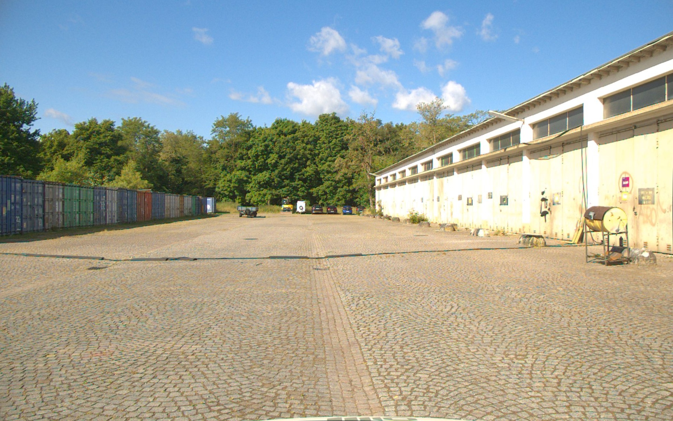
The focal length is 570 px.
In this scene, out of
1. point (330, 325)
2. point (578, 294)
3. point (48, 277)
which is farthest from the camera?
point (48, 277)

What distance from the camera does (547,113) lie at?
76.6 ft

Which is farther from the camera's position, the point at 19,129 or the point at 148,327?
the point at 19,129

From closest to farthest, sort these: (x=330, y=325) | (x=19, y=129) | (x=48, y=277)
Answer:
(x=330, y=325), (x=48, y=277), (x=19, y=129)

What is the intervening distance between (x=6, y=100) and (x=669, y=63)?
2433 inches

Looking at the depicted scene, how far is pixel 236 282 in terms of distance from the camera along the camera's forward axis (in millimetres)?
11650

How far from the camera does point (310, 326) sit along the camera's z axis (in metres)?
7.43

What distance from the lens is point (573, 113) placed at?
21.4 metres

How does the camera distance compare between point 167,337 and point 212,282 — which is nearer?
point 167,337

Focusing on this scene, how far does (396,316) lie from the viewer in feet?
26.3

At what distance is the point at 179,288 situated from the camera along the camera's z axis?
10702 millimetres

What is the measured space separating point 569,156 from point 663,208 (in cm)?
602

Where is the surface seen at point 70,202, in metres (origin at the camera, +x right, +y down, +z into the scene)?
(-15.72, -0.26, 32.82)

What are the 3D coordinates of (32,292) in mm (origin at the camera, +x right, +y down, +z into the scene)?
(-5753, 1516, 10501)

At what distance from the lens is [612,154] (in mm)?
18766

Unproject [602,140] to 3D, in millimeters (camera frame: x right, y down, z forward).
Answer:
(8911, -2163, 19364)

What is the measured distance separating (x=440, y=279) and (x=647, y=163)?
29.8 feet

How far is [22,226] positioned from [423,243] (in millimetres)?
19154

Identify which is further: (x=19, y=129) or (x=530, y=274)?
(x=19, y=129)

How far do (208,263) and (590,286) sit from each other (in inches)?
381

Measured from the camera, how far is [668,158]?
15.8m

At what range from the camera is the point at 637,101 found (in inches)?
682

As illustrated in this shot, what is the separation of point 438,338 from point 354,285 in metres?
4.80
